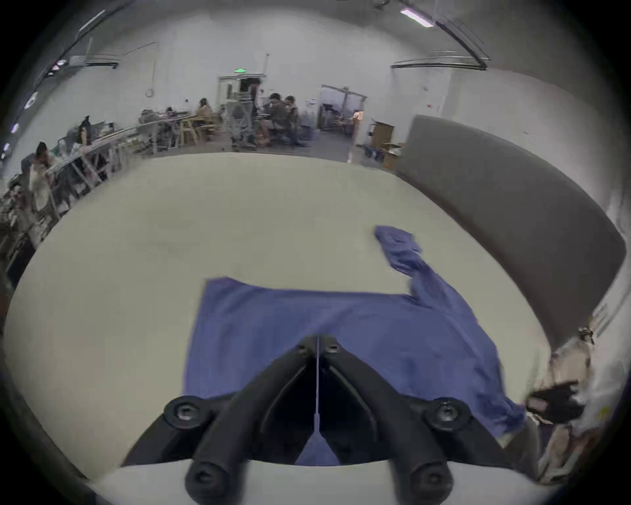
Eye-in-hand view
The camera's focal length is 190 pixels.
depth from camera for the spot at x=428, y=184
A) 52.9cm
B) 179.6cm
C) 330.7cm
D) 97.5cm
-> D
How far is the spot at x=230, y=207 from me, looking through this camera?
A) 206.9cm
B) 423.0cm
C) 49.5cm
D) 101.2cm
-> C
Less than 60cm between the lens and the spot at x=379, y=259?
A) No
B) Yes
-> B
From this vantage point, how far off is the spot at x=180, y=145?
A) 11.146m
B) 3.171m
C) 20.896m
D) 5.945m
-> B
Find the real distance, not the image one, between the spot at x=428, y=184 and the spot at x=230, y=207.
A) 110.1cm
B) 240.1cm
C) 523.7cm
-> A
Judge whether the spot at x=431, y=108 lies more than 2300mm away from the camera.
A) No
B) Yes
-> B
